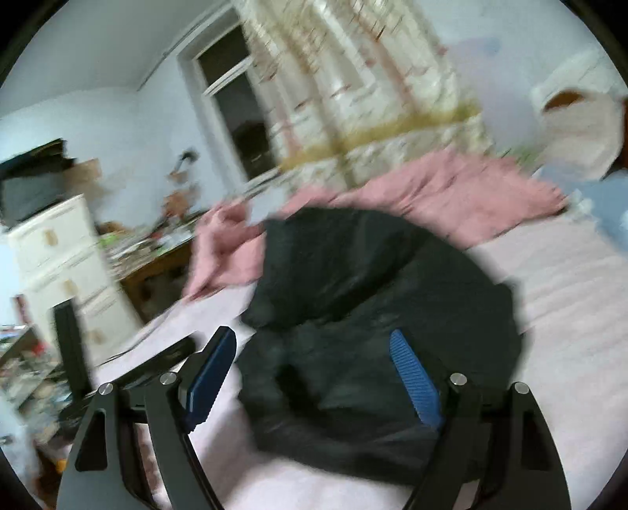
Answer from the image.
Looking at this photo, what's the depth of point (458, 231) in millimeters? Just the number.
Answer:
509
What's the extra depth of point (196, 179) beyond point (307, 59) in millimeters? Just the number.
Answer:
694
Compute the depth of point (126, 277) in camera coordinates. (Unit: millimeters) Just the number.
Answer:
1146
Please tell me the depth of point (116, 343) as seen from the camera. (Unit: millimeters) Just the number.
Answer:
1032
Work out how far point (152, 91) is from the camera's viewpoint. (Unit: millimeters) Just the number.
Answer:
1390
